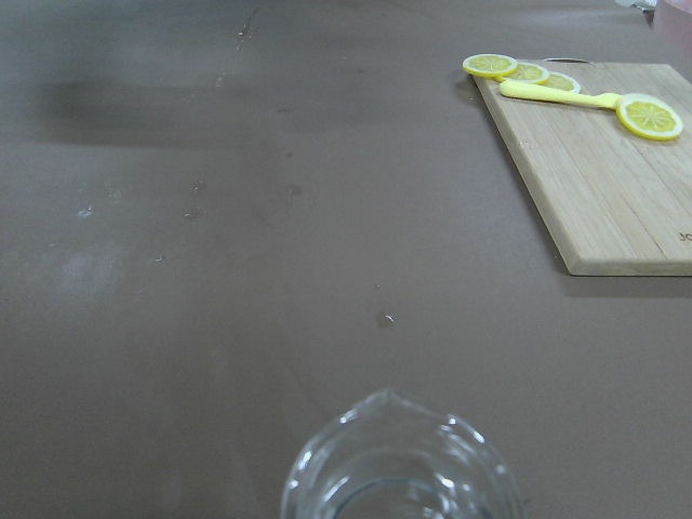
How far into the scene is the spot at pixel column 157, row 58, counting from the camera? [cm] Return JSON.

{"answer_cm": 56.5}

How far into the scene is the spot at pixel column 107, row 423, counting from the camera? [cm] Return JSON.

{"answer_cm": 25.8}

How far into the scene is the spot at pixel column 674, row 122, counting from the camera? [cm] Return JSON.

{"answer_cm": 47.0}

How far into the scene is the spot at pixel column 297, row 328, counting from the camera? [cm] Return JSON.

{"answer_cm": 30.8}

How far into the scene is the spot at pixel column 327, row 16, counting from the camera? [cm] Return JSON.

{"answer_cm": 69.1}

